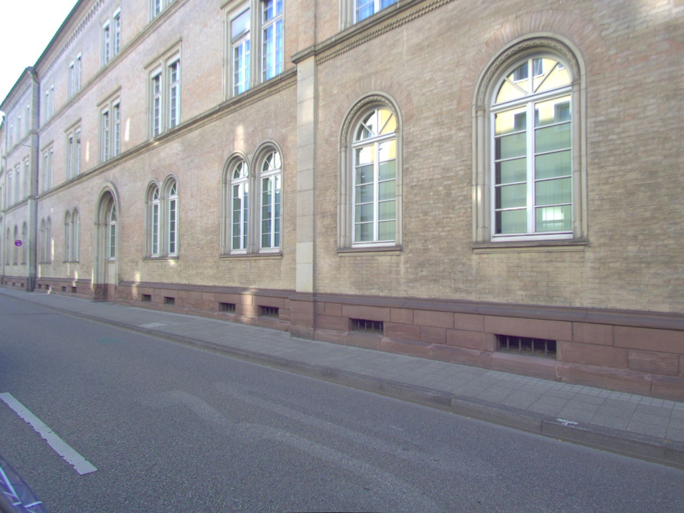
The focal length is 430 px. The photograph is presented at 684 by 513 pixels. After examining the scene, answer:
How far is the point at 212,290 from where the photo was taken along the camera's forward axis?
480 inches

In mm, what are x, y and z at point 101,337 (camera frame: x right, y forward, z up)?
(-5693, 10038, -1860)

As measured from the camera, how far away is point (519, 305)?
598 cm

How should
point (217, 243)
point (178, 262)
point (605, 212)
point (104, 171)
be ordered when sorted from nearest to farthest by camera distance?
point (605, 212) < point (217, 243) < point (178, 262) < point (104, 171)

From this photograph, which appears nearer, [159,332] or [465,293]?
[465,293]

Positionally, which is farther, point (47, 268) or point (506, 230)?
point (47, 268)

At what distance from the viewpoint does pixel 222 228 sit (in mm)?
11936

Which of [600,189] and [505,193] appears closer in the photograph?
[600,189]

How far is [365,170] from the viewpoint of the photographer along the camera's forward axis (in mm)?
8891

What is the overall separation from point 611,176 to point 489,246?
1.72 m

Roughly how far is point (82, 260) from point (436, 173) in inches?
781

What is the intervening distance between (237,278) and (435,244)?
622cm

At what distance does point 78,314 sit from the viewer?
572 inches

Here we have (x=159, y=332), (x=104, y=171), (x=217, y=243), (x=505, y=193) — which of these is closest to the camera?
(x=505, y=193)

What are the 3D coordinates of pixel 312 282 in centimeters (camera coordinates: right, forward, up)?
(-60, 877, -51)

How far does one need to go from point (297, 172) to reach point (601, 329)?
6.76 meters

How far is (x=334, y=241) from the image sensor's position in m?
8.54

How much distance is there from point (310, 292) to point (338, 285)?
0.73 meters

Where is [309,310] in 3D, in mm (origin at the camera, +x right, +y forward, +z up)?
(-660, 8688, -1065)

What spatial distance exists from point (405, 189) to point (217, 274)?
267 inches

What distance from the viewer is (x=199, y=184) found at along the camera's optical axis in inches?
508

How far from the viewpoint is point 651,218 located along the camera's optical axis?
16.4 feet

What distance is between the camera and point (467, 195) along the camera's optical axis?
6577mm
